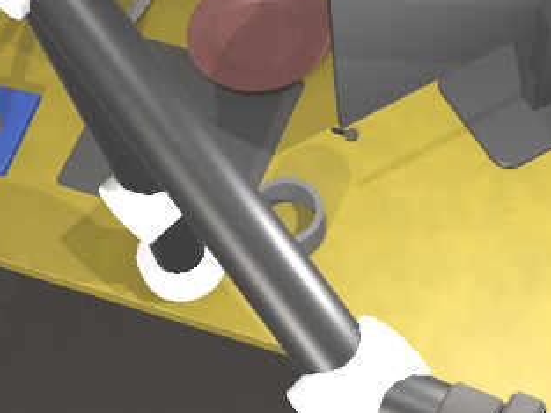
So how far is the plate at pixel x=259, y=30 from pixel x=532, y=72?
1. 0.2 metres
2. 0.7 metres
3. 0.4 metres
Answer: 3
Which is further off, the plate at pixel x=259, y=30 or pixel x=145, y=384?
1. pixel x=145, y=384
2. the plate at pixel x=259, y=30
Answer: 1
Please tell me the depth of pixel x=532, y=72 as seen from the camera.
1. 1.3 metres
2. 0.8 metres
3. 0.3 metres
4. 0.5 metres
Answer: 1
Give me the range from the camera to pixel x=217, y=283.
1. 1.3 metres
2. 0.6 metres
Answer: 1
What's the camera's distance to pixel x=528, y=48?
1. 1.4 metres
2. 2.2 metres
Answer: 1
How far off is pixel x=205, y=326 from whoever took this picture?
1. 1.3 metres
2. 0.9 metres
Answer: 1
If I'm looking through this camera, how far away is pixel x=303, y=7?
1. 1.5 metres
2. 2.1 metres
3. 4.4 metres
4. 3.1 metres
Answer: 1
